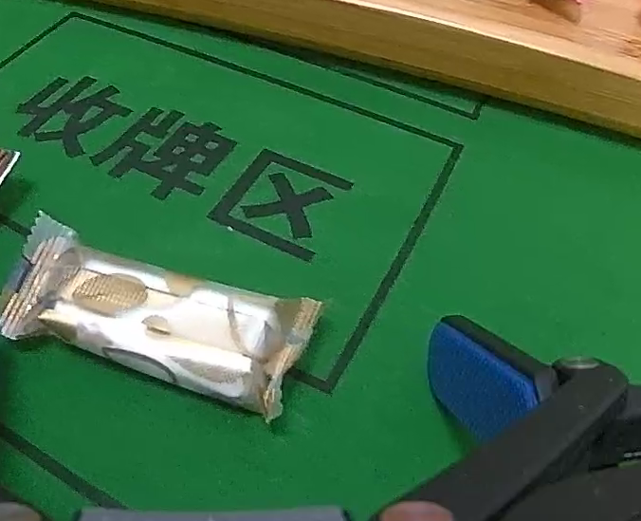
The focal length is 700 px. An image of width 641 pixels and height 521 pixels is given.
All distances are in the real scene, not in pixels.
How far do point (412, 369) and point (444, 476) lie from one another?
0.095m

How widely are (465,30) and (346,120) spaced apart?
47mm

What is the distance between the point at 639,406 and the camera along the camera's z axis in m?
0.090

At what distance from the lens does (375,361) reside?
167 millimetres

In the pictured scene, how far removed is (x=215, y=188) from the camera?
0.198 meters

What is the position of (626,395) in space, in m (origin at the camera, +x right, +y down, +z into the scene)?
(0.042, 0.020, 0.091)

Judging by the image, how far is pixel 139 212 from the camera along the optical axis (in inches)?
7.49

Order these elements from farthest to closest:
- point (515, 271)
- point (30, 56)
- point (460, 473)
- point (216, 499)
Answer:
point (30, 56) > point (515, 271) > point (216, 499) > point (460, 473)

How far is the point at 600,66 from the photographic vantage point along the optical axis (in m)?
0.204

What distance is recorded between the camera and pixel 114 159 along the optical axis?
203mm

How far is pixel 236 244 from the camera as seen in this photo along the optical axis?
186mm

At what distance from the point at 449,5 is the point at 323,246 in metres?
0.123

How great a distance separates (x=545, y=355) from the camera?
17.1 centimetres

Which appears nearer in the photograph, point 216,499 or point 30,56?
point 216,499

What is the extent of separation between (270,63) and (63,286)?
0.389 ft

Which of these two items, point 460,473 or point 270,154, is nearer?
point 460,473

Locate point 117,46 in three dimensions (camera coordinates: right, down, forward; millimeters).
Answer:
(-73, -77, 240)
